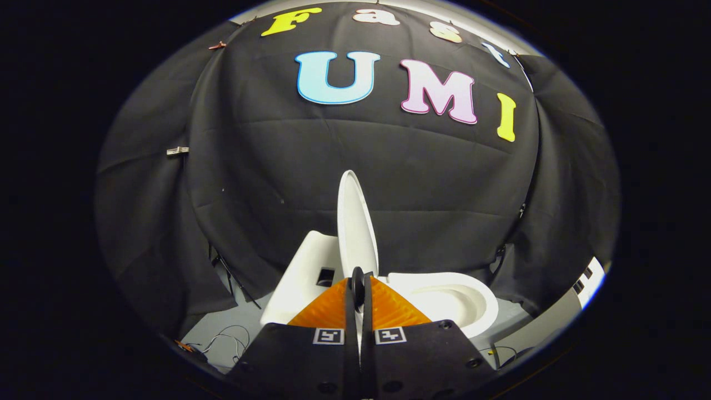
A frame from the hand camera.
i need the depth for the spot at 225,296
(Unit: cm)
81.8
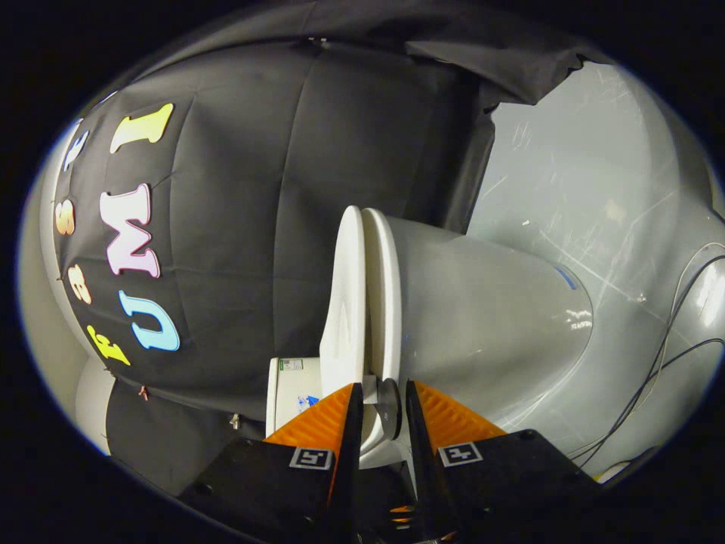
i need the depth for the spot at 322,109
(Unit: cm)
51.6
